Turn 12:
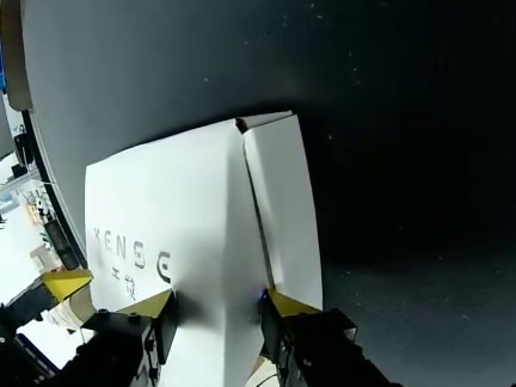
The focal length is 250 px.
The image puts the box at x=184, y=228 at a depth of 10.5 cm.
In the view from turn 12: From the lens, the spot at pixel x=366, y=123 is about 9.4 cm away.
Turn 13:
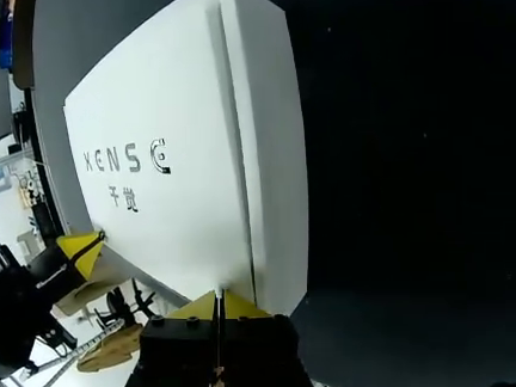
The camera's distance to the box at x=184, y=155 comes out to 8.5 cm.
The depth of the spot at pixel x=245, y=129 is 7.0 cm.
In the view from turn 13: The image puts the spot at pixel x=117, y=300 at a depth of 221.1 cm.
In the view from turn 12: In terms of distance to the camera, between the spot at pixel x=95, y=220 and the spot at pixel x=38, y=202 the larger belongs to the spot at pixel x=38, y=202.
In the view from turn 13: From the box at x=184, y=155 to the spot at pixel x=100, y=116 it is 7.4 cm.
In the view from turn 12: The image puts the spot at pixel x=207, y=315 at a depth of 10.0 cm.
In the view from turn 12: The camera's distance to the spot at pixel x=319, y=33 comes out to 8.7 cm.
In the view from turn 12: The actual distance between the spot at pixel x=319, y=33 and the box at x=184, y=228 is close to 10.3 cm.
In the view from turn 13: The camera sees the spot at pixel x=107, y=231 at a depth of 17.1 cm.
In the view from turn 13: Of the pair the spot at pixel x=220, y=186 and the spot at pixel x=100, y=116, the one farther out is the spot at pixel x=100, y=116.
